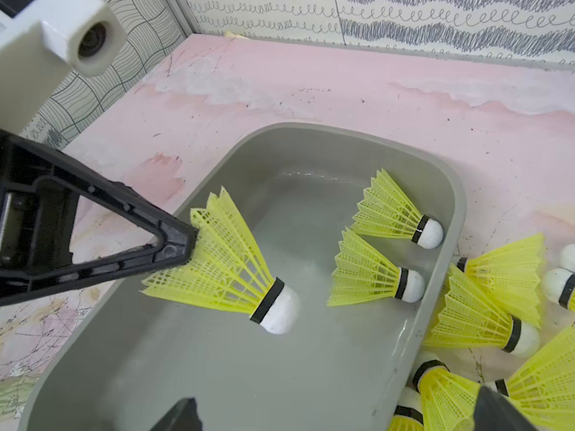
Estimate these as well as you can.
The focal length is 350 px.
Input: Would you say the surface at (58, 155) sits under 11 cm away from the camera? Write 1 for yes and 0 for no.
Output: 0
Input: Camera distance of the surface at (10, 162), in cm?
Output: 15.8
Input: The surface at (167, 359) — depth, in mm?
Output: 345
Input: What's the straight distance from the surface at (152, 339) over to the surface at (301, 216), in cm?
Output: 18.5
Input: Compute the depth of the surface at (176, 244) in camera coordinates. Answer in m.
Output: 0.177
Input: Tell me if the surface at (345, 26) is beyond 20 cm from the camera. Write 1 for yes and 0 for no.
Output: 1
